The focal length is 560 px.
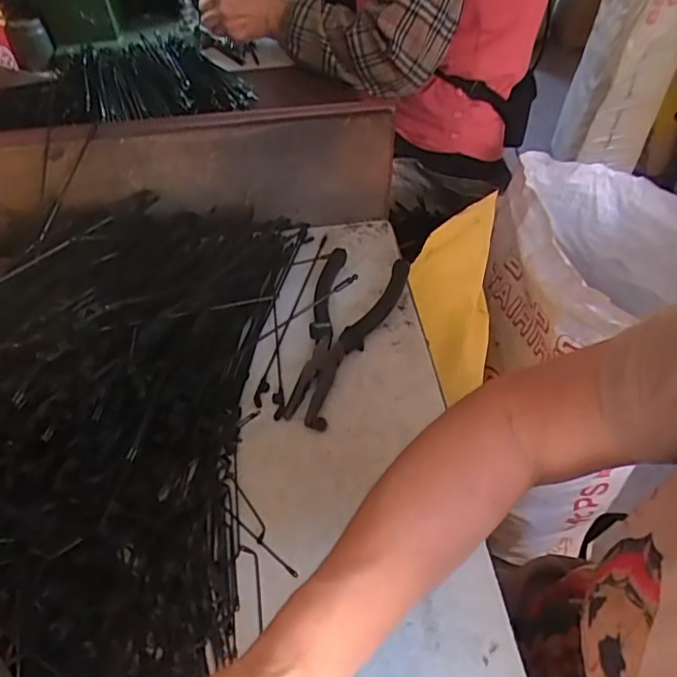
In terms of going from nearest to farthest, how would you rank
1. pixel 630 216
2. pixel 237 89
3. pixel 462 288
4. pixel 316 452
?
pixel 316 452 → pixel 462 288 → pixel 237 89 → pixel 630 216

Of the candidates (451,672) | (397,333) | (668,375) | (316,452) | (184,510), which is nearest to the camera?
(668,375)

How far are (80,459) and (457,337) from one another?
44.1 cm

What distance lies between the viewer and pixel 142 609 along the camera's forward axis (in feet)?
1.069

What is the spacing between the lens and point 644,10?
159.6 centimetres

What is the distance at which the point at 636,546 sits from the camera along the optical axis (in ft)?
0.835

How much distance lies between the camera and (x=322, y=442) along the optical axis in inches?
15.93

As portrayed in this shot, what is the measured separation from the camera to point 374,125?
0.506m

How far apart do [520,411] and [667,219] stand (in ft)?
2.279

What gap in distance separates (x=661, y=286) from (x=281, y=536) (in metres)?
0.785

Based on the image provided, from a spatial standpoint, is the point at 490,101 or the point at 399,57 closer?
the point at 399,57

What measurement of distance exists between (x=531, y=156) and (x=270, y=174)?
1.699ft

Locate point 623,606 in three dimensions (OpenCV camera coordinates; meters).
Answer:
(0.124, 0.116, 0.245)

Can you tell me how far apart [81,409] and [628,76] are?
179.8 cm

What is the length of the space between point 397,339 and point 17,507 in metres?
0.289

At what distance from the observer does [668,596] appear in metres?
0.227

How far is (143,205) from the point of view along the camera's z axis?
1.675ft

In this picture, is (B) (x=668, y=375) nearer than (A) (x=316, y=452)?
Yes

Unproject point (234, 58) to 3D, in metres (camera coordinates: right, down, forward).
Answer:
(-0.160, -0.429, 0.865)

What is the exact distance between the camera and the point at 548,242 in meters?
0.790

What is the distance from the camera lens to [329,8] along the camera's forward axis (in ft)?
2.412

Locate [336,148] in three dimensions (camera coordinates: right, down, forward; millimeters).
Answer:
(-2, -172, 511)

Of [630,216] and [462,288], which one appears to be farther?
[630,216]
